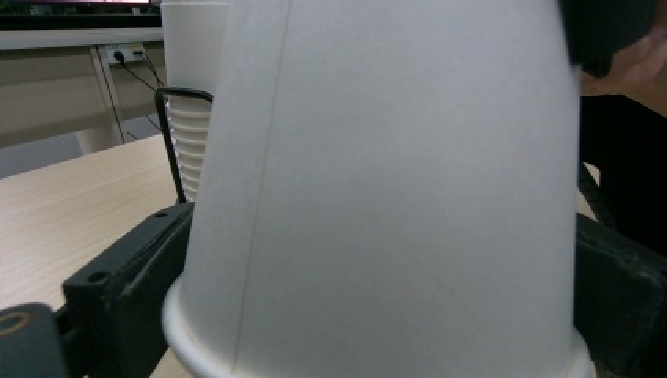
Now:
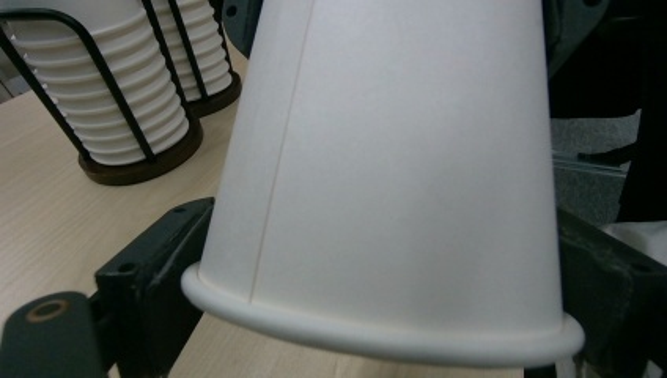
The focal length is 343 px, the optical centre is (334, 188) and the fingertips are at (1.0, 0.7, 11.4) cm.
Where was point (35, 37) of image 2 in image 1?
[184, 108]
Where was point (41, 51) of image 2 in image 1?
[184, 118]
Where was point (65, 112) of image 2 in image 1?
[180, 165]
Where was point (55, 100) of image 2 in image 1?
[178, 154]
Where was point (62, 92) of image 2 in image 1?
[187, 150]
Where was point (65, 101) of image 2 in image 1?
[185, 157]
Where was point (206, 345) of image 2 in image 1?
out of view
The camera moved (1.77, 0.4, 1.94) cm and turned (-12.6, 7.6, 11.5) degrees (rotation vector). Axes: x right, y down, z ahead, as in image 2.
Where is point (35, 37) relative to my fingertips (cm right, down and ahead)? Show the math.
Same point in image 1: (184, 108)
Lens distortion: small
Without the rotation = (184, 108) rotated by (12.6, -7.6, -11.5) degrees = (89, 56)
Disparity in x = 89 − 35 = 54 px
Pixels from centre = 89 − 334 = -245 px
Depth = (focal length × move right − pixels from centre × move ahead) ÷ disparity = (343 × 1.77 − (-245) × 1.94) ÷ 54 = (607.11 − (-475.3)) ÷ 54 = 1082.41 ÷ 54 = 20.0 cm
Right of the camera ≈ -17.6 cm
Down from the camera ≈ -8.9 cm
Offset = (right, down, depth) − fingertips = (-17.6, -8.9, 20.0) − (1.0, 0.7, 11.4) = (-18.6, -9.6, 8.6) cm
Would the fingertips close on that exact spot? no
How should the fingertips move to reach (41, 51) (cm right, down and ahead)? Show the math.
Same point in image 1: (184, 118)
Lens distortion: small
Without the rotation = (184, 118) rotated by (12.6, -7.6, -11.5) degrees = (93, 68)
Disparity in x = 93 − 41 = 52 px
Pixels from centre = 93 − 334 = -241 px
Depth = (focal length × move right − pixels from centre × move ahead) ÷ disparity = (343 × 1.77 − (-241) × 1.94) ÷ 52 = (607.11 − (-467.54)) ÷ 52 = 1074.65 ÷ 52 = 20.7 cm
Right of the camera ≈ -17.8 cm
Down from the camera ≈ -8.4 cm
Offset = (right, down, depth) − fingertips = (-17.8, -8.4, 20.7) − (1.0, 0.7, 11.4) = (-18.8, -9.1, 9.3) cm
Would the fingertips close on that exact spot? no
